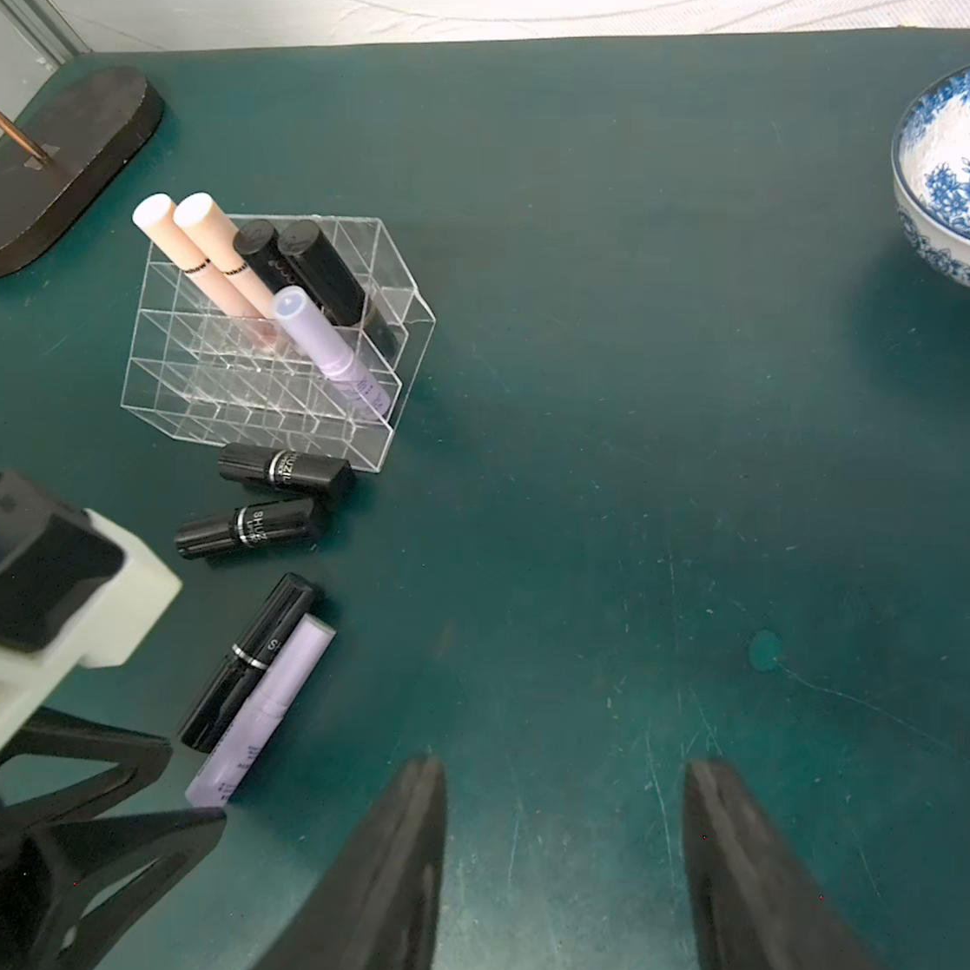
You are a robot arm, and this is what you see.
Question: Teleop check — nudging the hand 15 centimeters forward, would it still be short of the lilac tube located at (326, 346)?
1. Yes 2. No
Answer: 1. Yes

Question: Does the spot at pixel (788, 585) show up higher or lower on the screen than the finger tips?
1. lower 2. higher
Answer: 2. higher

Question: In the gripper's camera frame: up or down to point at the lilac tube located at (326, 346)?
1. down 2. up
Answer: 2. up

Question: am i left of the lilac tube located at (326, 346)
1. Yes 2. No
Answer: 2. No

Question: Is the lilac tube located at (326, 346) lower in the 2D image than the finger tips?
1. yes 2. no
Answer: 2. no

